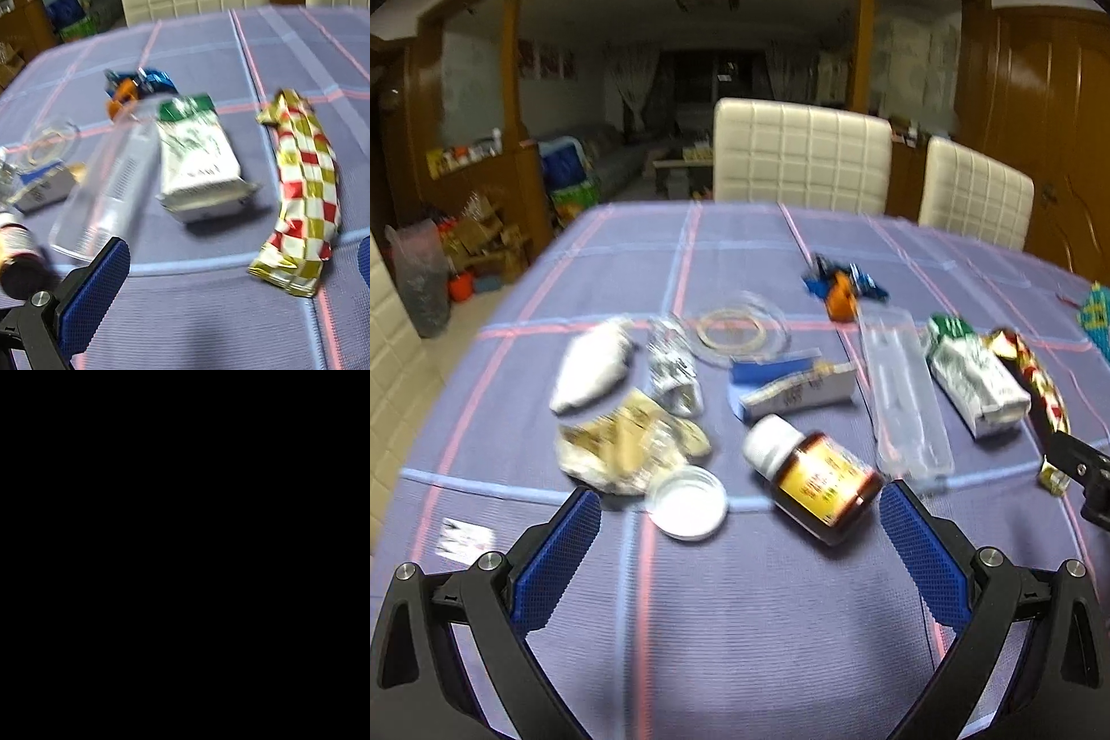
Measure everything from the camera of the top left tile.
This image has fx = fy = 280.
* **the green-and-white packet at (199, 164) camera range:** 18.6 cm
* **true distance the green-and-white packet at (199, 164) to point (77, 182):** 11.8 cm
* **more distant: the red-and-gold checked wrapper at (303, 191) or point (182, 29):** point (182, 29)
* **point (77, 182) z distance from camera:** 23.5 cm
* **true distance the red-and-gold checked wrapper at (303, 191) to point (256, 365):** 10.8 cm
* **closer one (point (266, 290), point (269, 132)):** point (266, 290)
